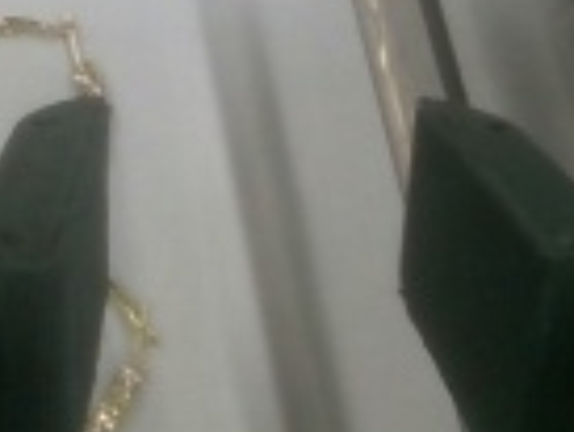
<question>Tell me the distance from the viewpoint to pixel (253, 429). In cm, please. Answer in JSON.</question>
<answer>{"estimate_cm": 17.4}</answer>
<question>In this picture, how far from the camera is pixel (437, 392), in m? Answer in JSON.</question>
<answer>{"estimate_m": 0.188}</answer>
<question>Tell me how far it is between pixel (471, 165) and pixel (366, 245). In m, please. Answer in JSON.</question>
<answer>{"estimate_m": 0.109}</answer>
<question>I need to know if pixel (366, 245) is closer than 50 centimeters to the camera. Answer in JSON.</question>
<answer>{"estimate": true}</answer>
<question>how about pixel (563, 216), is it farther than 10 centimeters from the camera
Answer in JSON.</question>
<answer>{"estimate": false}</answer>
